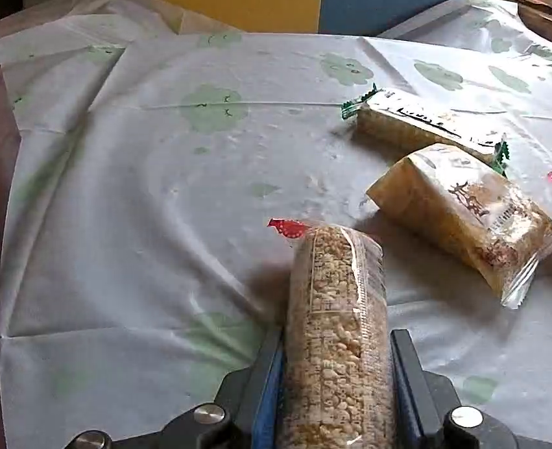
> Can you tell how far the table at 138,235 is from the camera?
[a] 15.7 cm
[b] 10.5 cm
a
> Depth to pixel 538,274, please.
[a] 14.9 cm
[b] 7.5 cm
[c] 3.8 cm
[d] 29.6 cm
a
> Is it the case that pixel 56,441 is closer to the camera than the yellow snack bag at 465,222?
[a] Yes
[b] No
a
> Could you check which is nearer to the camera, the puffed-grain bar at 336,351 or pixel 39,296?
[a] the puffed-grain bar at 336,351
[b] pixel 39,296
a
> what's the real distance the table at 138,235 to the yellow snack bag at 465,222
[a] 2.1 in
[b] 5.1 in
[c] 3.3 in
b
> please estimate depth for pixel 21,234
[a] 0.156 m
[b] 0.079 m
a
